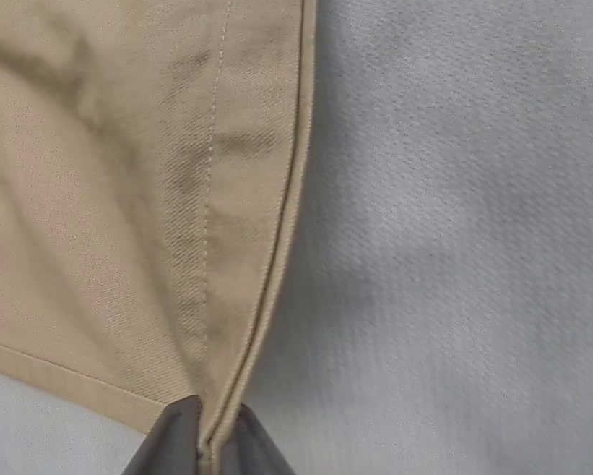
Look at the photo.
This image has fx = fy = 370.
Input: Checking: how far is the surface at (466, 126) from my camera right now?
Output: 9.6 centimetres
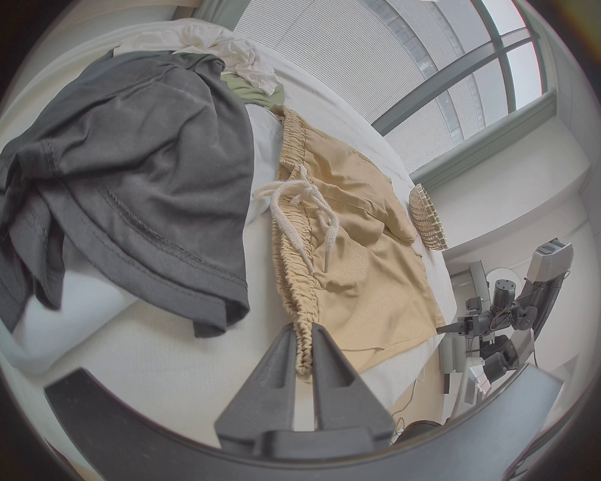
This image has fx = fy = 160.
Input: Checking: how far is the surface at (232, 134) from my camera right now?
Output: 11.2 centimetres
